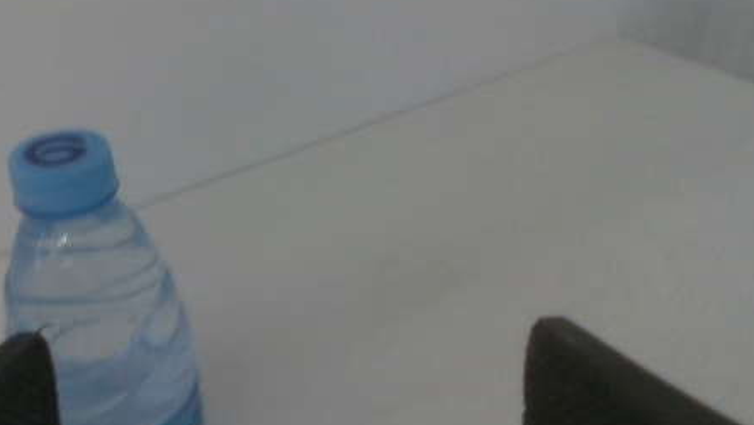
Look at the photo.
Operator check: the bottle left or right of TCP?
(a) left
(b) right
(a)
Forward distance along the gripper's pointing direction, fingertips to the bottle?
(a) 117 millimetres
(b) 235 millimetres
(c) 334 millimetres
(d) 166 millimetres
(a)
